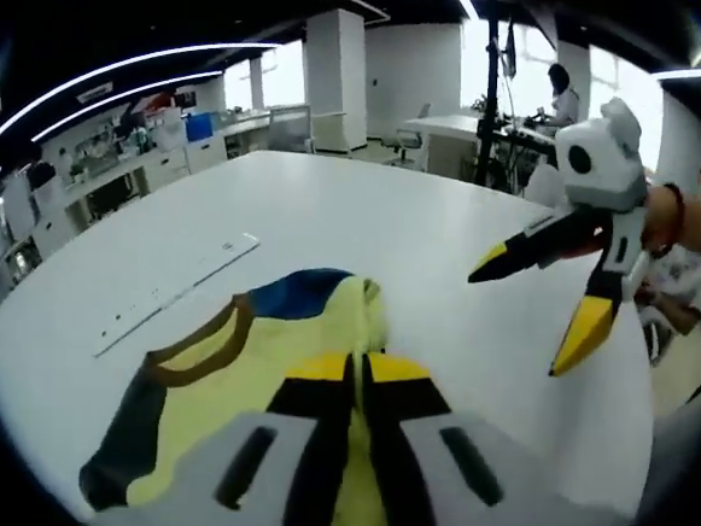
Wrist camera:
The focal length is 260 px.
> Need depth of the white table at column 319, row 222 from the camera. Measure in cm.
~40.5 centimetres
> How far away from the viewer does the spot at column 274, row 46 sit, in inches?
~157.3 inches
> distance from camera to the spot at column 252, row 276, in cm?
~29.9 centimetres
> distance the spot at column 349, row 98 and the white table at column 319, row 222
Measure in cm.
~406.2 centimetres
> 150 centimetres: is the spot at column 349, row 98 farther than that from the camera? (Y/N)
Y
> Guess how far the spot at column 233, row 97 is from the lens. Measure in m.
~5.167 metres
